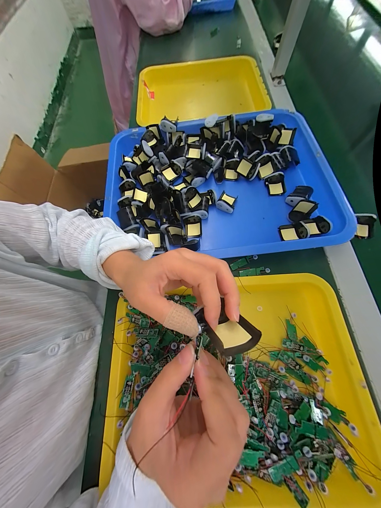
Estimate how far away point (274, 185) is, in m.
0.319
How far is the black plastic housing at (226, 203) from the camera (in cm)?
33.0
